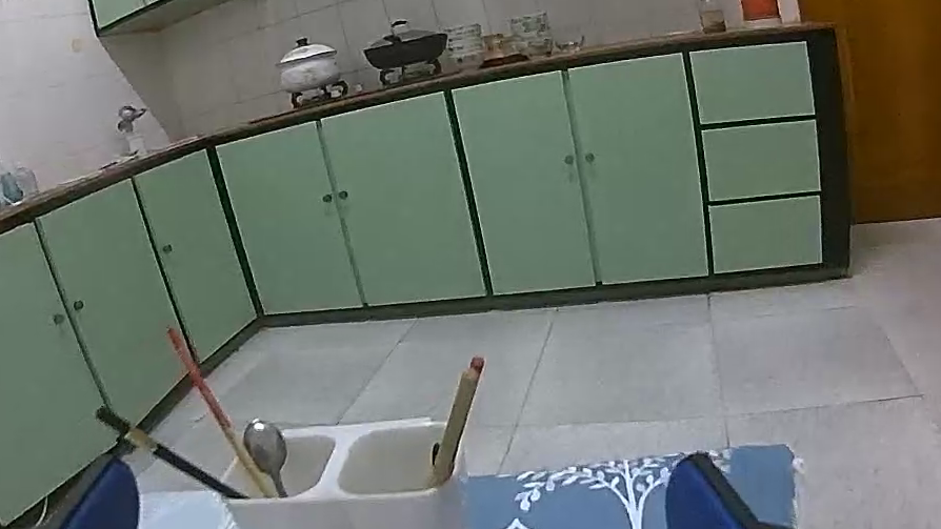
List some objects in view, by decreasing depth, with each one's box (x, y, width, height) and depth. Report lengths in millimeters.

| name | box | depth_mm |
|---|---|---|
| white pot | [279, 38, 62, 55] | 2277 |
| metal spoon | [242, 419, 46, 78] | 425 |
| wooden chopstick | [427, 355, 57, 132] | 327 |

